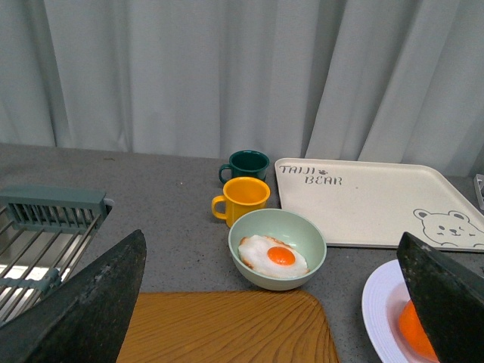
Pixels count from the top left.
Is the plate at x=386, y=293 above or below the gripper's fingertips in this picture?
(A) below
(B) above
(A) below
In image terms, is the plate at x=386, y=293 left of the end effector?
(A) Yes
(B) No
(B) No
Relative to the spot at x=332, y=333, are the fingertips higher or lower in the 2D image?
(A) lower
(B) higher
(B) higher
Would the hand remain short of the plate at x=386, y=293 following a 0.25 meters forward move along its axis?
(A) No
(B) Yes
(A) No
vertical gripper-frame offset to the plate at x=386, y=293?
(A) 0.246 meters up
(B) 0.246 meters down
(B) 0.246 meters down
